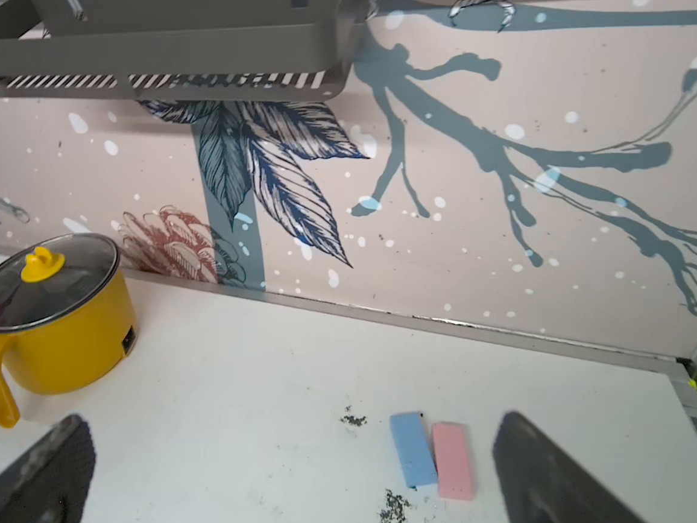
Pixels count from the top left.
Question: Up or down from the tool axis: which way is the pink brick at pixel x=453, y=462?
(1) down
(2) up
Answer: 1

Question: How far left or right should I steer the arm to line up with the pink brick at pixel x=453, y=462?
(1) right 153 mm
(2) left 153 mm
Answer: 1

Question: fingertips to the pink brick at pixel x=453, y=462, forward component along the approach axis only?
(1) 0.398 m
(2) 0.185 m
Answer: 2

